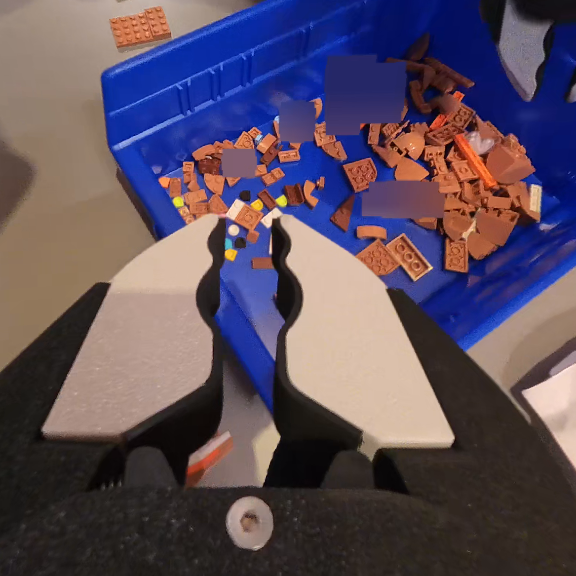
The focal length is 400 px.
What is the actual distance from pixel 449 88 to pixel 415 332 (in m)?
0.319

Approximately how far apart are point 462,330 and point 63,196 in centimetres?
27.4

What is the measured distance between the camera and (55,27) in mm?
308

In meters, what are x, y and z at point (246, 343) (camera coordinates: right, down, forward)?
(-0.024, 0.028, 0.220)

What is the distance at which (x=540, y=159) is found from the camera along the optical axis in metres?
0.323

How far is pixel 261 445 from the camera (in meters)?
0.259

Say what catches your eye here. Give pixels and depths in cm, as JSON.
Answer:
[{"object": "blue bin", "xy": [238, 57], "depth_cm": 23.4}, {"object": "orange plate", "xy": [140, 27], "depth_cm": 31.6}]

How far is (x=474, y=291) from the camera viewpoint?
248mm

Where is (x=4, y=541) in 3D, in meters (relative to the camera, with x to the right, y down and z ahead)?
(-0.034, 0.030, 0.048)

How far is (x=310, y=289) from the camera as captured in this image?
96 mm

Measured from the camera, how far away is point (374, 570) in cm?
5.1

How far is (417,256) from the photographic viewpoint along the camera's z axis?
29.6 centimetres

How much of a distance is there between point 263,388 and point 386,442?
0.154m

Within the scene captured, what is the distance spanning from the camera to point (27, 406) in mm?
66

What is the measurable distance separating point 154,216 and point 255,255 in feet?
0.263
